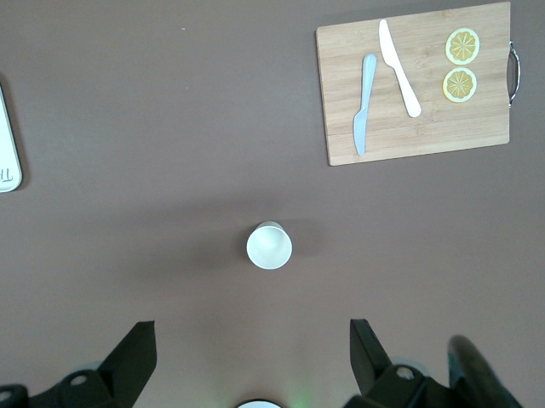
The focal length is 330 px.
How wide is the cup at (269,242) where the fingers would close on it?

3.0 in or so.

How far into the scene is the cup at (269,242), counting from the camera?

It's about 22.4 in away.

